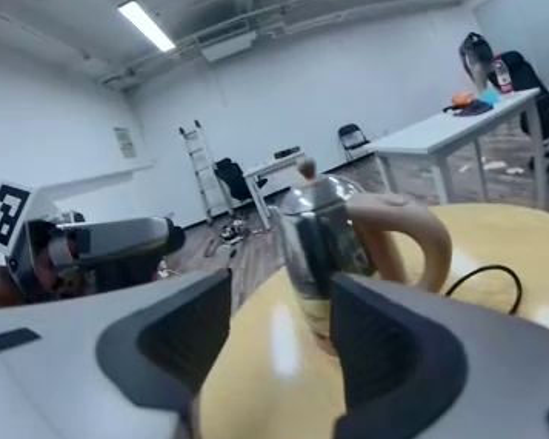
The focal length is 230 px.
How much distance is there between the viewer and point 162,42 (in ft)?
7.663

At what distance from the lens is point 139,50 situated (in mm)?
2862

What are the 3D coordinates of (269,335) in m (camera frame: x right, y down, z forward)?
(-0.008, 0.198, 0.398)

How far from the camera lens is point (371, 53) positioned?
369.7cm

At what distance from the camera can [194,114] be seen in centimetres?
397.0

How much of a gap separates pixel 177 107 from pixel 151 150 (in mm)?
999

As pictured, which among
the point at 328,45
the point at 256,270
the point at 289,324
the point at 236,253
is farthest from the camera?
the point at 328,45

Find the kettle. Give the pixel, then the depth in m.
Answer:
(319, 222), 0.244 m

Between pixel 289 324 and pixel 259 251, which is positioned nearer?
pixel 289 324

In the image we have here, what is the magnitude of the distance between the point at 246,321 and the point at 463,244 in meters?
0.420

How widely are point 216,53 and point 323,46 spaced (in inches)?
84.25

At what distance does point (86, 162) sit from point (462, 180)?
437.7 centimetres

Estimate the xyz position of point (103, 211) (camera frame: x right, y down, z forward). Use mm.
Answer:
(-2278, 5, 2775)

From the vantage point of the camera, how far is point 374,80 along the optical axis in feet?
12.682

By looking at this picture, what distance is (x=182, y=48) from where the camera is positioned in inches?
118.47

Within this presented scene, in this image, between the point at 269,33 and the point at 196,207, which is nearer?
the point at 269,33

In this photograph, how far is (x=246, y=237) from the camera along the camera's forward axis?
3.059 m

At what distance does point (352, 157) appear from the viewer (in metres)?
4.303
